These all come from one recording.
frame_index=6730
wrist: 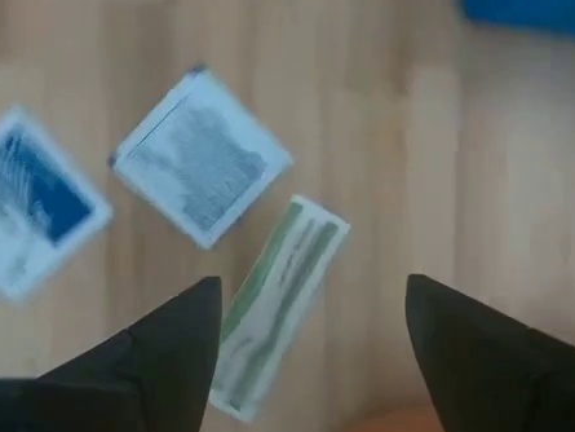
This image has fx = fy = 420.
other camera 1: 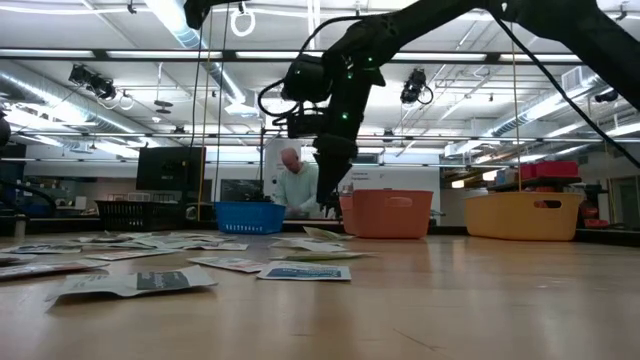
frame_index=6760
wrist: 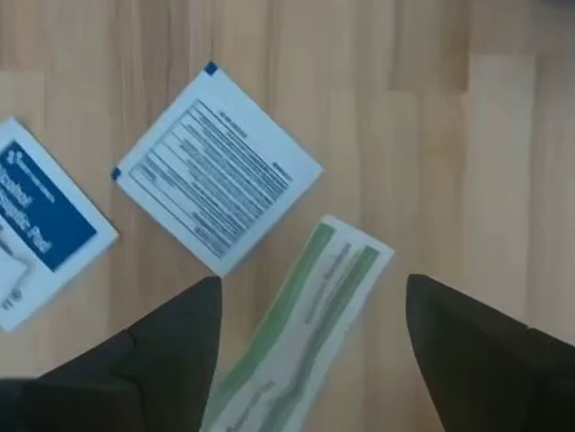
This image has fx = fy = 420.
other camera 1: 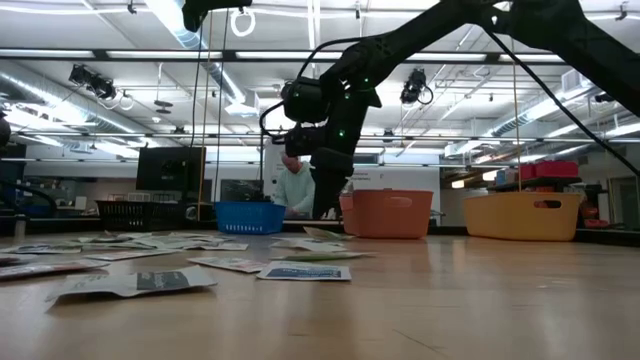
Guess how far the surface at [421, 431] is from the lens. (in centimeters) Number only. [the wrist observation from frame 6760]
14.5
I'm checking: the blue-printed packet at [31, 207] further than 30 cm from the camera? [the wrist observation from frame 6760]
No.
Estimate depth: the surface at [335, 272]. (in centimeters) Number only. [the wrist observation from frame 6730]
17.0
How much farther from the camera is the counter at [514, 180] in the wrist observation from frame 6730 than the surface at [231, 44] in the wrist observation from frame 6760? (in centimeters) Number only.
4.7
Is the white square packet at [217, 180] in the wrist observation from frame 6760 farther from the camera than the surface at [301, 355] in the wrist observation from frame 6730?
No.
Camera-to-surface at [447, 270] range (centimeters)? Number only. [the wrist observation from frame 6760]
14.2
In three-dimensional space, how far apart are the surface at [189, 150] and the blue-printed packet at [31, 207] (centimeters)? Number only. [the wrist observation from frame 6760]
5.4
